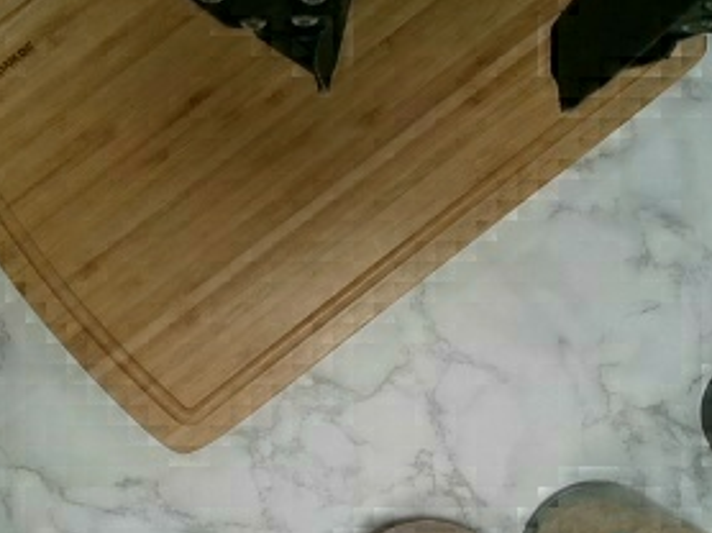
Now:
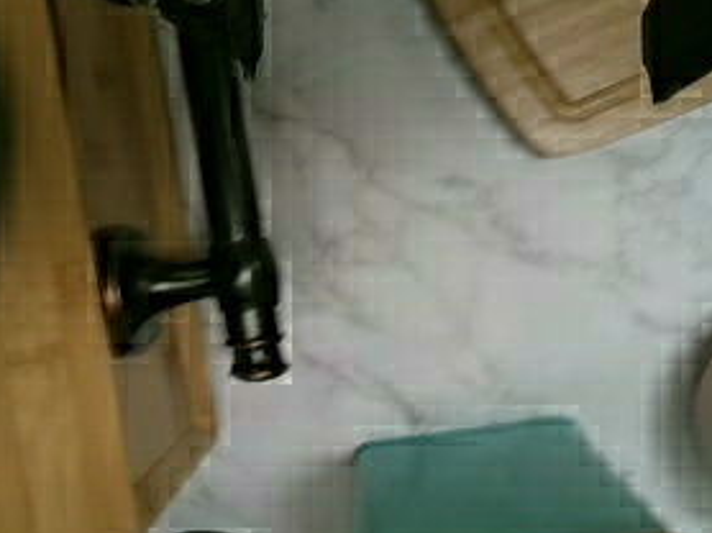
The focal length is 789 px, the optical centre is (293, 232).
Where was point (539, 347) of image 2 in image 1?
out of view
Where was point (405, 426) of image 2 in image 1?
out of view
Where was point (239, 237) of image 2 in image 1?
out of view
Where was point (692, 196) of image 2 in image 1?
[304, 451]
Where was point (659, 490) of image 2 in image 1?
out of view
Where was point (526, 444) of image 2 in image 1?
out of view
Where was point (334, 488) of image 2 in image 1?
out of view
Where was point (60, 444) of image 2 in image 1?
out of view
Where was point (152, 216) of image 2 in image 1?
out of view
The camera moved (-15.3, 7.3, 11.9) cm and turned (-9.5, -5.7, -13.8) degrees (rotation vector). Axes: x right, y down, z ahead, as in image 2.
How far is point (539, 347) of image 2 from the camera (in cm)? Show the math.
Match in image 1: out of view, so can't triangulate
Depth ≈ 38.1 cm
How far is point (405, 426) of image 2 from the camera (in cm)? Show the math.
Match in image 1: out of view, so can't triangulate
Depth ≈ 39.3 cm
